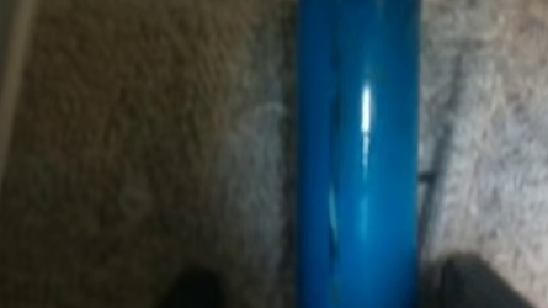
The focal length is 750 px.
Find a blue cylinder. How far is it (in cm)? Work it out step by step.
Location: (358, 30)
Edge pixels: (299, 175), (417, 176)
Size in pixels = √((417 - 299)² + (176 - 175)²) = 118 px
Actual size ≈ 1.6 cm
Depth = focal length · actual size / size in pixels = 750 · 1.6 / 118 = 10.2 cm
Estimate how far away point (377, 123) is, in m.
0.097
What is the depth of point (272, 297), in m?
0.113
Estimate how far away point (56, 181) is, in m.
0.112
